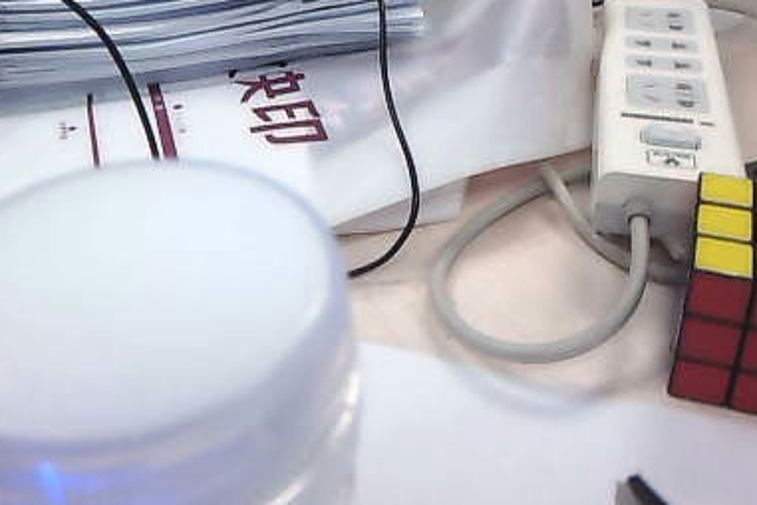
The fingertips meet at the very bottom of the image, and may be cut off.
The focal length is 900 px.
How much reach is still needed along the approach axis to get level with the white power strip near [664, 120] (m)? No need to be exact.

0.27

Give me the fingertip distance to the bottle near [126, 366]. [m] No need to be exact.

0.03

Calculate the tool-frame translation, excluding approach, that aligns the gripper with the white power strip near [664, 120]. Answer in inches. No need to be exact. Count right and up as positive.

[5, -4]

